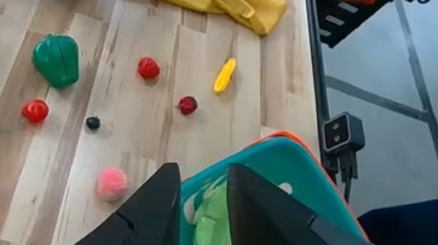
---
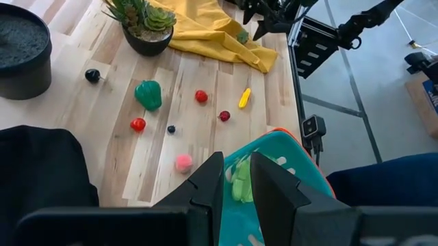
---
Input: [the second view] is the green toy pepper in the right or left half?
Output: left
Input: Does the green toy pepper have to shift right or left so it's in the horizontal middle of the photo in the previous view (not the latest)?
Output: right
